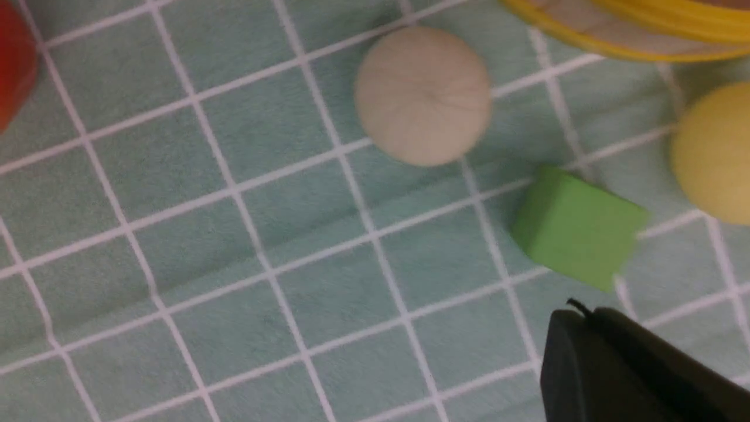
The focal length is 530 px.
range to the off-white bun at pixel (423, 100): 0.204 m
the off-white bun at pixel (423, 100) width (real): 0.052 m
